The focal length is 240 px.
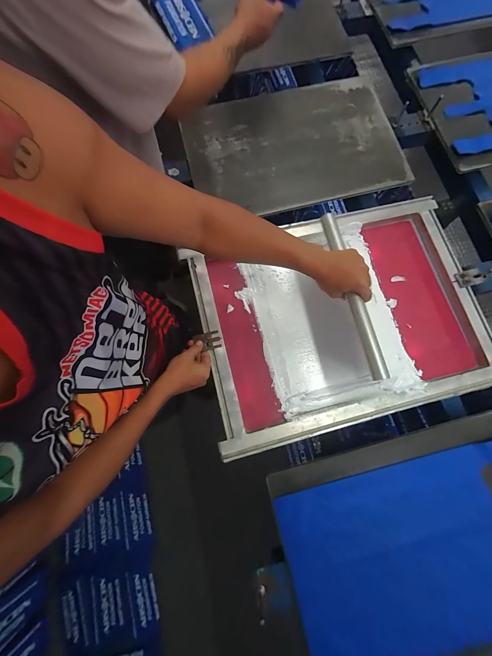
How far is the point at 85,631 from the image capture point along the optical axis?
1.11m

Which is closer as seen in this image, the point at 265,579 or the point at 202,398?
the point at 265,579

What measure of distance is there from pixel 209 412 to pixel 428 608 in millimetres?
1139

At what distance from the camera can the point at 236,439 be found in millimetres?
492

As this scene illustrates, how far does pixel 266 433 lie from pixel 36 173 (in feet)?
1.62

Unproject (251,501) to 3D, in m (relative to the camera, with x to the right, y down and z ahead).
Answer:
(0.025, 0.807, 1.134)

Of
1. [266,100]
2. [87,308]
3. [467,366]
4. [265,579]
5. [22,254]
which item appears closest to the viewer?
[22,254]

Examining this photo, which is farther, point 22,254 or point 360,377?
point 360,377

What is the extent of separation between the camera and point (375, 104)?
0.73 m

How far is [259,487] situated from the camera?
1184 mm

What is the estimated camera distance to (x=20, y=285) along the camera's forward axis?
0.592 feet

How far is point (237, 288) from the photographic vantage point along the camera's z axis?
0.59 metres

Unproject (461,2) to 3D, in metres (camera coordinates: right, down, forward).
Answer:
(0.761, -1.146, 0.861)

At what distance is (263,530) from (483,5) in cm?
213.8

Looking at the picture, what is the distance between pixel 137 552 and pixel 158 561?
0.410ft

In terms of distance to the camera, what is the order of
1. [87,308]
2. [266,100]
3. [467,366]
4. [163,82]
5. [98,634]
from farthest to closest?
[98,634]
[266,100]
[467,366]
[163,82]
[87,308]

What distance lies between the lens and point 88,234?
221 mm

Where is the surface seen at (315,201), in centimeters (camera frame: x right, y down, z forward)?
(19.1, -34.8, 67.1)

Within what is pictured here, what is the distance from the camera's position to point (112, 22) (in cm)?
31.9

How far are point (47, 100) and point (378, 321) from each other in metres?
0.63

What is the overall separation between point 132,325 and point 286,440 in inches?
14.40

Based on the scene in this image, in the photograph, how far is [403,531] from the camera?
1.666 feet

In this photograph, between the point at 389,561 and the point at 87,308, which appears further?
the point at 389,561
